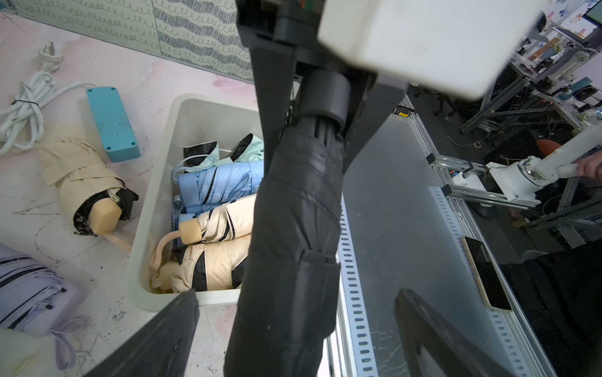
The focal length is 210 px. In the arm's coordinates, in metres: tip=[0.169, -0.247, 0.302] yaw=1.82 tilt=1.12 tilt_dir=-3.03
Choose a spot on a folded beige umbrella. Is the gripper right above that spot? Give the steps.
Folded beige umbrella: at (83, 183)
Going straight down, the gripper lands at: (296, 303)
Offset right in the image: about -0.254 m
Offset up in the image: about 0.162 m
Image right, in the arm's axes = (cos(yaw), sin(yaw)) = (cos(1.82), sin(1.82)) = (-0.247, 0.969)
Image up, in the arm's axes = (-sin(yaw), cos(yaw)) = (-0.969, -0.247)
Move = offset right * image right + offset up * image up = -0.254 * (-0.247, 0.969) + 0.162 * (-0.969, -0.247) = (-0.094, -0.286) m
Target = tip + move = (0.169, -0.247) + (-0.094, -0.286) = (0.075, -0.533) m
Length of the move = sqrt((-0.094)^2 + (-0.286)^2) = 0.301 m
Lined up (within 0.02 m)? 0.301 >= 0.02, so no
